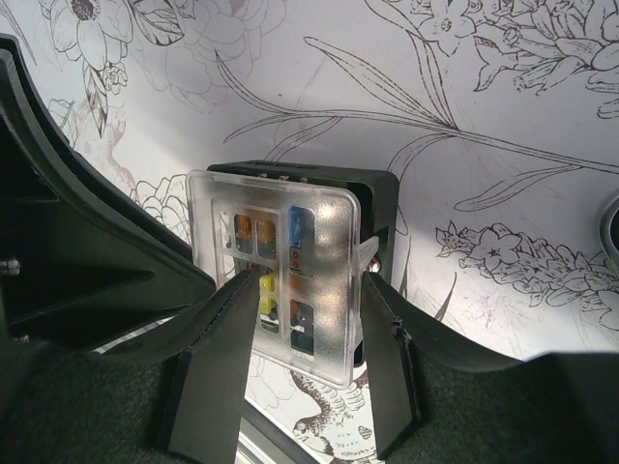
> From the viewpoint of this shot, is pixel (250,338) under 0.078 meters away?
No
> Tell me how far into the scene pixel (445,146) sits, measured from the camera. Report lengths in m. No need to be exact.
About 0.16 meters
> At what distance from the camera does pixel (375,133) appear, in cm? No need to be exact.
About 17 centimeters
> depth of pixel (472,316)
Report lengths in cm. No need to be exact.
About 17 centimeters
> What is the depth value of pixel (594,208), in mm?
About 140 millimeters
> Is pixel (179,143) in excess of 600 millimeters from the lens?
No
